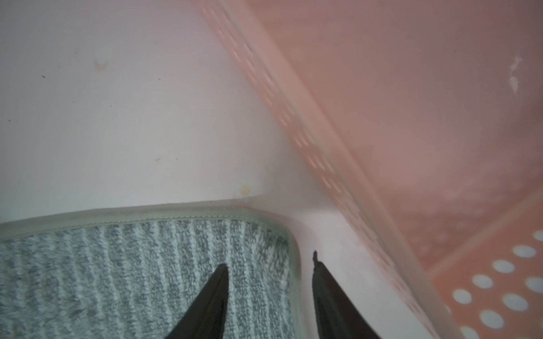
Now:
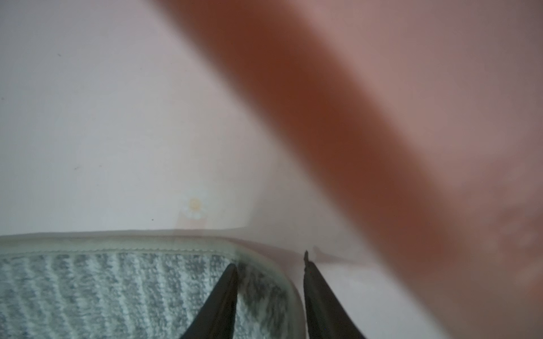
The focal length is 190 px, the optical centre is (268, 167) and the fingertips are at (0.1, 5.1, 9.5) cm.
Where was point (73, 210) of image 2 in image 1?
[152, 190]
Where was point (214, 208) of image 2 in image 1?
[259, 193]
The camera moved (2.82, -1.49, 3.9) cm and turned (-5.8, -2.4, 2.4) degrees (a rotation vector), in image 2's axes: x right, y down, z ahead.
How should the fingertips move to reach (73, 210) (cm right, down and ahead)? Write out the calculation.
Match in image 1: (152, 190)
Lens distortion: small
With the camera's turn undone = (152, 190) rotated by (5.8, 2.4, -2.4) degrees = (164, 175)
Parallax in x = 164 − 73 = 91 px
Pixels from centre = 164 − 268 = -104 px
Depth = (focal length × move right − pixels from centre × move ahead) / parallax = (190 × 2.82 − (-104) × 3.9) / 91 = (535.8 − (-405.6)) / 91 = 941.4 / 91 = 10.3 cm
Right of the camera ≈ -10.6 cm
Down from the camera ≈ 2.2 cm
Offset = (right, down, depth) − fingertips = (-10.6, 2.2, 10.3) − (0.1, 5.1, 9.5) = (-10.7, -2.9, 0.8) cm
Between the fingers? no
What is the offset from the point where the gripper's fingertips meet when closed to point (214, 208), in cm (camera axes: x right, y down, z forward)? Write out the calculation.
Match in image 1: (259, 193)
Lens distortion: small
With the camera's turn undone = (259, 193) rotated by (5.8, 2.4, -2.4) degrees = (268, 174)
Parallax in x = 268 − 214 = 54 px
Pixels from centre = 268 − 268 = 0 px
Depth = (focal length × move right − pixels from centre × move ahead) / parallax = (190 × 2.82 − 0 × 3.9) / 54 = (535.8 − 0) / 54 = 535.8 / 54 = 9.9 cm
Right of the camera = (x − centre x) × depth / focal length = (214 − 268) × 9.9 / 190 = -2.8 cm
Down from the camera = (y − centre y) × depth / focal length = (208 − 167) × 9.9 / 190 = 2.1 cm
Offset = (right, down, depth) − fingertips = (-2.8, 2.1, 9.9) − (0.1, 5.1, 9.5) = (-2.9, -3.0, 0.4) cm
Between the fingers? no
